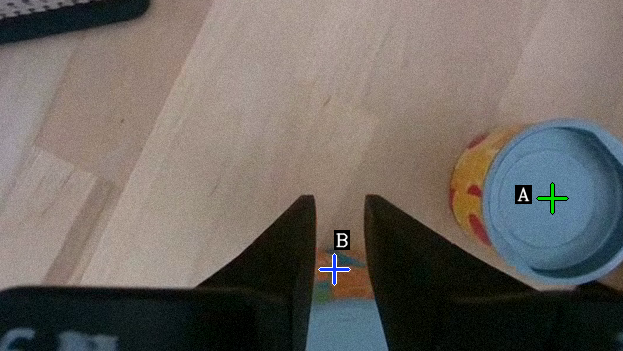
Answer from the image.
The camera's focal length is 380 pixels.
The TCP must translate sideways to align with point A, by 9 centimeters to the right.
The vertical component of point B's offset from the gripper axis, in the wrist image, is 4 centimeters down.
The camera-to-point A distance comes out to 16 centimeters.
